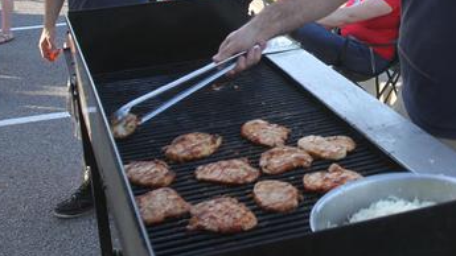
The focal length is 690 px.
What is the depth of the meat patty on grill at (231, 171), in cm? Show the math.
Edge pixels: (194, 173), (259, 171)
Physical span ≈ 20.0 cm
Span in the image = √((259 − 194)² + (173 − 171)²) = 65 px
Depth = focal length × physical span ÷ span in the image = 690 × 20.0 ÷ 65 = 212.3 cm
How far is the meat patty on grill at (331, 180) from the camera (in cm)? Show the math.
Edge pixels: (305, 190), (355, 171)
Physical span ≈ 15.5 cm
Span in the image = √((355 − 305)² + (190 − 171)²) = 53 px
Depth = focal length × physical span ÷ span in the image = 690 × 15.5 ÷ 53 = 201.8 cm
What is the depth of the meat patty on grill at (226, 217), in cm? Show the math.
Edge pixels: (188, 219), (257, 219)
Physical span ≈ 18.2 cm
Span in the image = 257 − 188 = 69 px
Depth = focal length × physical span ÷ span in the image = 690 × 18.2 ÷ 69 = 182.0 cm
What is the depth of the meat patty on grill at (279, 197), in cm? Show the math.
Edge pixels: (252, 191), (300, 201)
Physical span ≈ 13.9 cm
Span in the image = √((300 − 252)² + (201 − 191)²) = 49 px
Depth = focal length × physical span ÷ span in the image = 690 × 13.9 ÷ 49 = 195.7 cm
